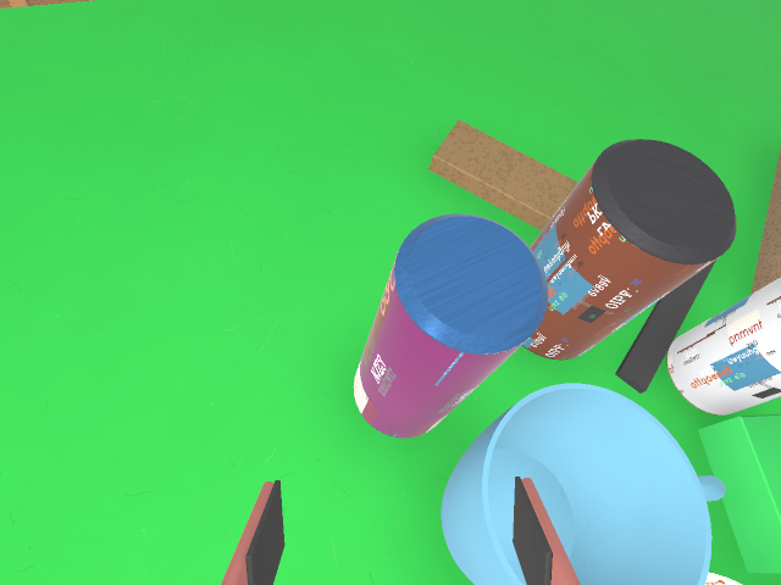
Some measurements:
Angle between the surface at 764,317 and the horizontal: 90°
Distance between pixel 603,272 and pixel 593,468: 9.7 cm
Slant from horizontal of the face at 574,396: 89°
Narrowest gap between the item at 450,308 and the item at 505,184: 12.4 cm
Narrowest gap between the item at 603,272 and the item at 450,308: 5.0 cm
